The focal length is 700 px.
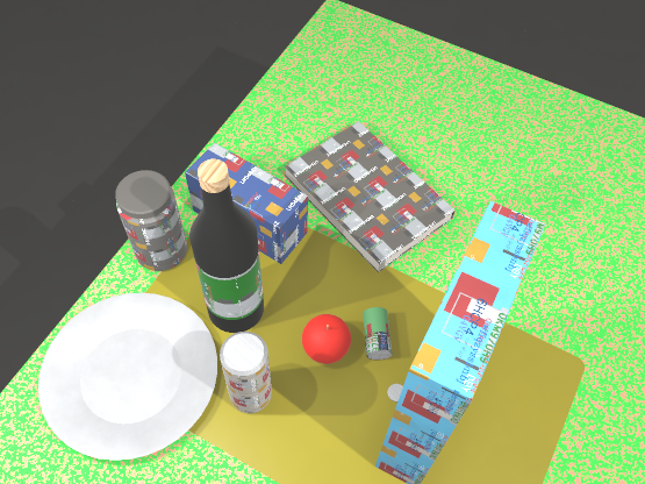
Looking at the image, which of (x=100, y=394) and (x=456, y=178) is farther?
(x=456, y=178)

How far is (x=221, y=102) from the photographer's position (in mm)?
1983

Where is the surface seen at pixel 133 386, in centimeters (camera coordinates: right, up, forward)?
(-23.8, -18.2, 88.4)

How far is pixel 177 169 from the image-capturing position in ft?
6.084

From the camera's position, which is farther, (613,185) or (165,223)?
(613,185)

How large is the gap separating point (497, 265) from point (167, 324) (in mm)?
474

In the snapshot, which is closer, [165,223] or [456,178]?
[165,223]

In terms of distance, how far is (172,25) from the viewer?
2.146m

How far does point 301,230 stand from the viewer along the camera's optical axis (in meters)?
0.990

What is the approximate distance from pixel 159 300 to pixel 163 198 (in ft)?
0.492

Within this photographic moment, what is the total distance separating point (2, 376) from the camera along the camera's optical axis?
154.1 cm

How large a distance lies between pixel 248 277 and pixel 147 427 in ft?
0.735

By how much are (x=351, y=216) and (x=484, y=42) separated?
4.445 ft

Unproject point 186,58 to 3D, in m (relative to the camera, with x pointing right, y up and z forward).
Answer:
(-0.403, 0.542, 2.071)

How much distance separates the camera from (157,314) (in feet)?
3.048

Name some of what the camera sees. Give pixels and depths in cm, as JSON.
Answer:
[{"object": "box", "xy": [459, 342], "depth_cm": 59.0}, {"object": "jar", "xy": [151, 220], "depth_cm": 87.1}, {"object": "book", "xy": [368, 194], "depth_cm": 102.7}]

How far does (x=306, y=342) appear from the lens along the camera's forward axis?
2.886ft

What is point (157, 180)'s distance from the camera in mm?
881
